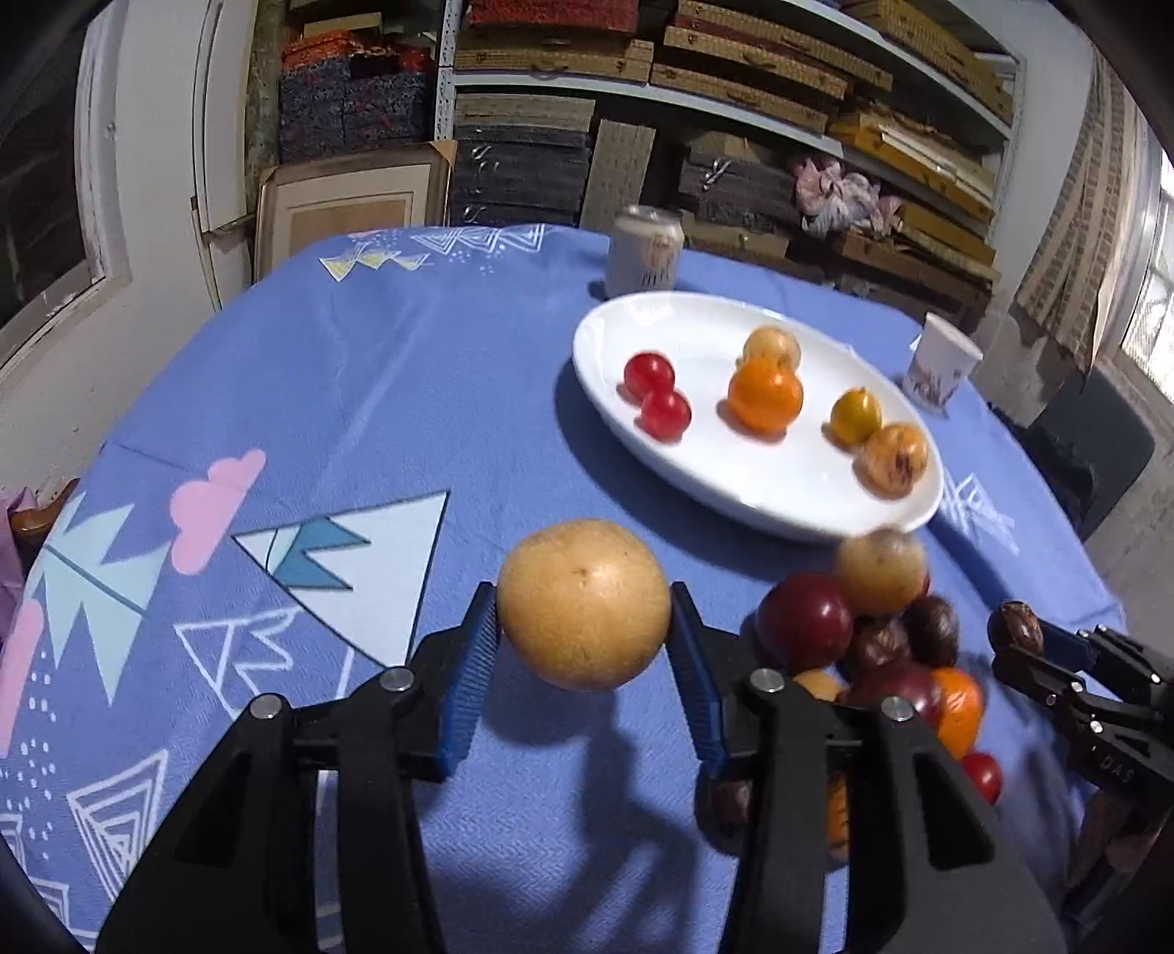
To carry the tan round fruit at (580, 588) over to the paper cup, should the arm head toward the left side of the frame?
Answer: No.
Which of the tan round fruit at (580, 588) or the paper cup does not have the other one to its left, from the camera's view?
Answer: The tan round fruit.
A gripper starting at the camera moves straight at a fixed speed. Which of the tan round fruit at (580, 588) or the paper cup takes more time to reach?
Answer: The paper cup.
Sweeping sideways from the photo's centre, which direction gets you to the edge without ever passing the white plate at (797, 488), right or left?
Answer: Left.
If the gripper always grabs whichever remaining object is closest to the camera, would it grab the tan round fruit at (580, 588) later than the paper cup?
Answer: No.
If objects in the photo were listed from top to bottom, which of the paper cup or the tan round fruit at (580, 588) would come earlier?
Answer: The paper cup.
